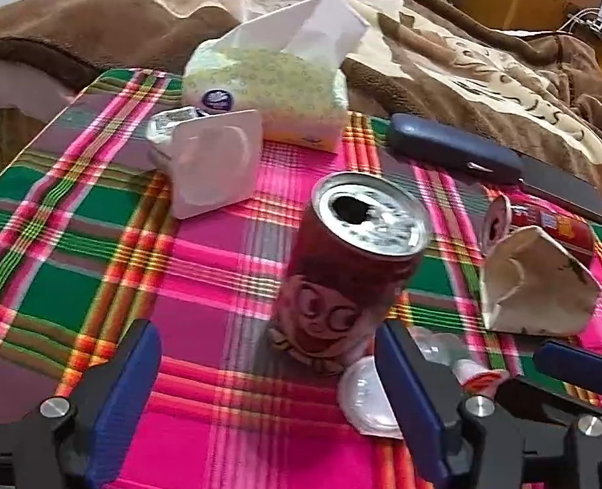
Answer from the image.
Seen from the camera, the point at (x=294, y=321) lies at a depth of 172 mm.
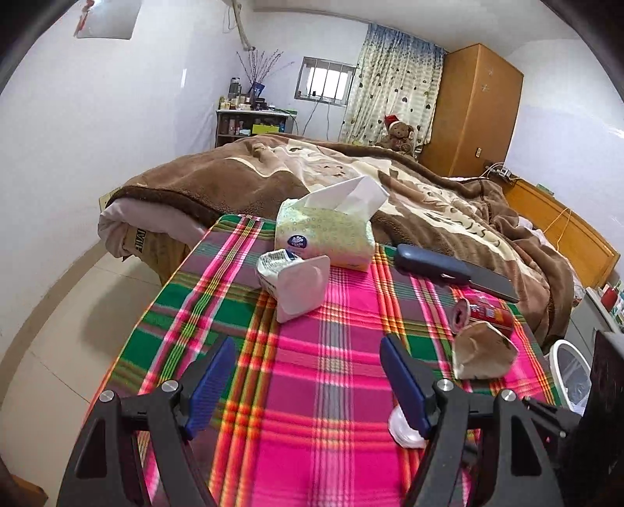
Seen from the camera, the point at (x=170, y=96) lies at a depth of 1066 mm.
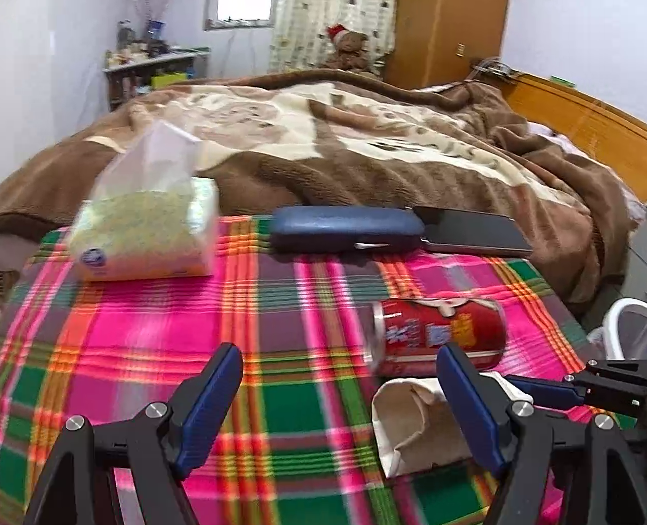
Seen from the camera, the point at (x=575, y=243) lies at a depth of 583 mm.
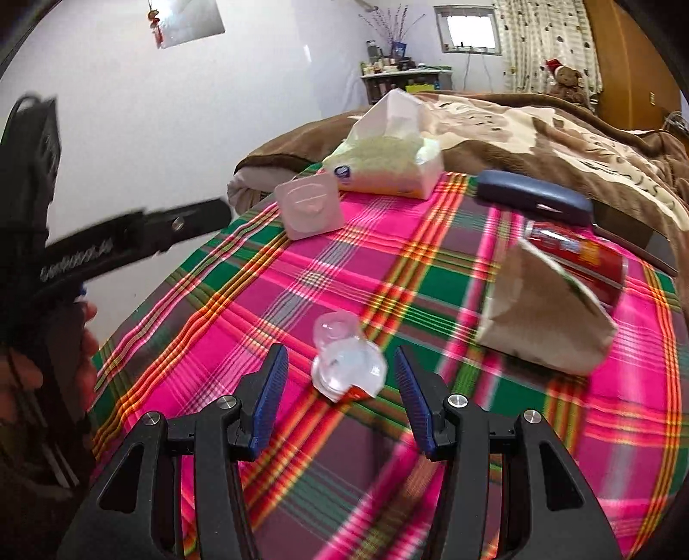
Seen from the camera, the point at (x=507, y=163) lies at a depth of 361 mm.
